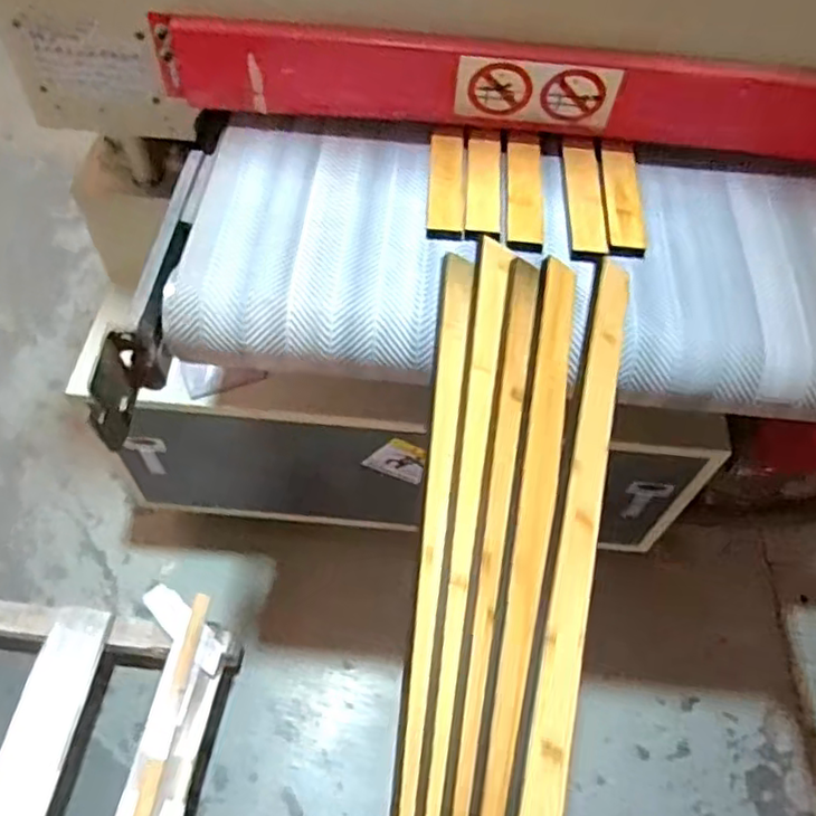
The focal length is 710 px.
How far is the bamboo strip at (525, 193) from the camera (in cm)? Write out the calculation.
Edges: (525, 136), (525, 247)
Real span ≈ 13.0 cm
Span in pixels = 247 − 136 = 111 px
Depth = focal length × real span ÷ span in pixels = 710 × 13.0 ÷ 111 = 83.2 cm
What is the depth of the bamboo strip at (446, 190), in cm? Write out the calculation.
Edges: (448, 132), (444, 235)
Real span ≈ 12.0 cm
Span in pixels = √((448 − 444)² + (235 − 132)²) = 103 px
Depth = focal length × real span ÷ span in pixels = 710 × 12.0 ÷ 103 = 82.7 cm
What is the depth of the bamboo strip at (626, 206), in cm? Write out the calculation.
Edges: (617, 147), (628, 253)
Real span ≈ 12.4 cm
Span in pixels = √((628 − 617)² + (253 − 147)²) = 107 px
Depth = focal length × real span ÷ span in pixels = 710 × 12.4 ÷ 107 = 82.3 cm
